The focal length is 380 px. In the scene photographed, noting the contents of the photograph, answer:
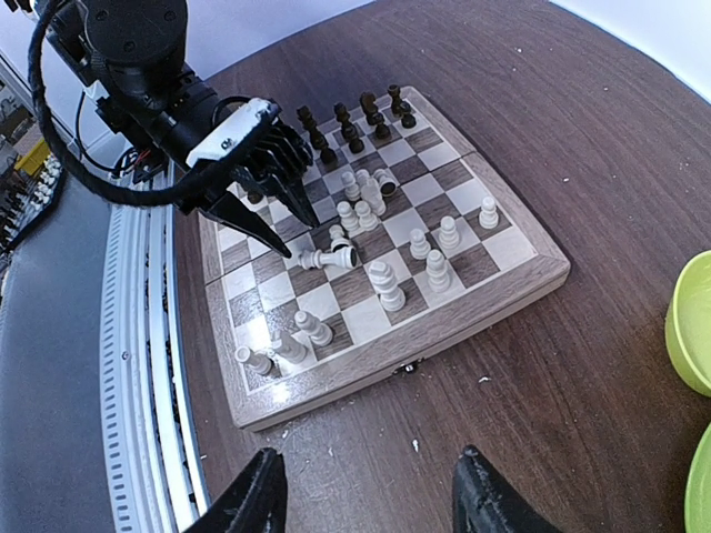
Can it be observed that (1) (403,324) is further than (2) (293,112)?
No

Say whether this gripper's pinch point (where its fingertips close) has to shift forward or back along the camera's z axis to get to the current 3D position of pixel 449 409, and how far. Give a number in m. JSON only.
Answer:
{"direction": "forward", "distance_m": 0.162}

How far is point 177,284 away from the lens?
390 millimetres

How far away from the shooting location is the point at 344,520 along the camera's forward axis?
231mm

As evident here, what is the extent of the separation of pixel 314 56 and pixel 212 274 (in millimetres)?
429

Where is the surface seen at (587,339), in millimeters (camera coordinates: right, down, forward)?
(171, 57, 247)

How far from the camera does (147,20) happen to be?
0.15 meters

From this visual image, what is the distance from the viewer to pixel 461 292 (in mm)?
270

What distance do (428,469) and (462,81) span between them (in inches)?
17.02

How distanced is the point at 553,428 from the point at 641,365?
8.5 cm

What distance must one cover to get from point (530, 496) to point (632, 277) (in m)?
0.19

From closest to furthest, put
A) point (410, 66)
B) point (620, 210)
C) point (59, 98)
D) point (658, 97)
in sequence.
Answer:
1. point (620, 210)
2. point (658, 97)
3. point (410, 66)
4. point (59, 98)

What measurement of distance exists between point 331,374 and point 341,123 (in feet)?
0.84

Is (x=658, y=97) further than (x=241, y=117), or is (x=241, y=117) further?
(x=658, y=97)

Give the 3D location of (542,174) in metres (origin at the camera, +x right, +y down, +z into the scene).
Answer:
(0.176, -0.086, 0.330)

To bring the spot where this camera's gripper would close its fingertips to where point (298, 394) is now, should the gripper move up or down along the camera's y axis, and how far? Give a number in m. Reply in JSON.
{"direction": "down", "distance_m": 0.042}

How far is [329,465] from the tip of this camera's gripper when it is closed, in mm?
191

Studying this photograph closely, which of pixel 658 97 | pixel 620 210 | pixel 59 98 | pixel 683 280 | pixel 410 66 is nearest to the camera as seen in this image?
pixel 683 280

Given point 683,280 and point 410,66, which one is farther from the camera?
point 410,66

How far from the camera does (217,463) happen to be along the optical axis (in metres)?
0.28

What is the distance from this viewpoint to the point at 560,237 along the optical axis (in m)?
0.29

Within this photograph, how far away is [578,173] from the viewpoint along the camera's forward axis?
12.59 inches

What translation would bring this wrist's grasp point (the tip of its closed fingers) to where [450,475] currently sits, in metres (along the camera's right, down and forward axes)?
(0.060, 0.093, 0.137)

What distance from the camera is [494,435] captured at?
0.23 meters

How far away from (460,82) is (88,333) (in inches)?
22.66

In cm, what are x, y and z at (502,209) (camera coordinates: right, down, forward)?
(11.7, -4.5, 29.4)

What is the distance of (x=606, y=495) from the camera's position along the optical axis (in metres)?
0.19
